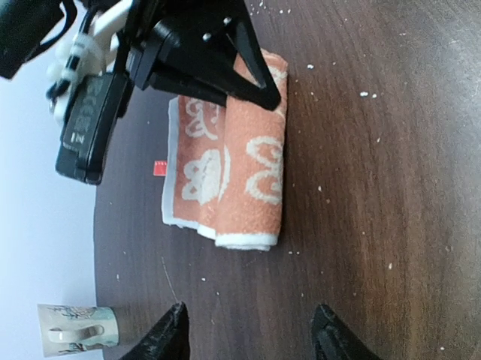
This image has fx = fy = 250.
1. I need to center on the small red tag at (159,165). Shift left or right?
Left.
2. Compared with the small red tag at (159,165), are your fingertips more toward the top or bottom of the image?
Bottom.
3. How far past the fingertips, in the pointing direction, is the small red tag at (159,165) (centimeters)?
21.8 cm.
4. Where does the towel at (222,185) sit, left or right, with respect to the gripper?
Left.
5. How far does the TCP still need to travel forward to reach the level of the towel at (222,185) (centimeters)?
7.0 cm.
